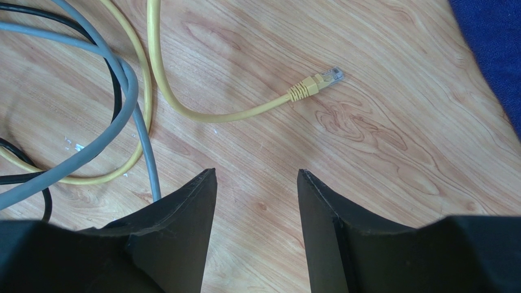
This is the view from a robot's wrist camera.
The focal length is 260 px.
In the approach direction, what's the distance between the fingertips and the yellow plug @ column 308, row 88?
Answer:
Along where the gripper points, the separation between its tips and the yellow plug @ column 308, row 88 is 8.2 centimetres.
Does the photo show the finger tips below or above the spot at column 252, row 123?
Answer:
The finger tips appear below the spot at column 252, row 123 in the photo.
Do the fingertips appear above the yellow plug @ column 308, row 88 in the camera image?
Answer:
No.
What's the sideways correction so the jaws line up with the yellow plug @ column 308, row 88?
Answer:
The left/right displacement of the yellow plug @ column 308, row 88 relative to the tool tip is 4.0 centimetres right.
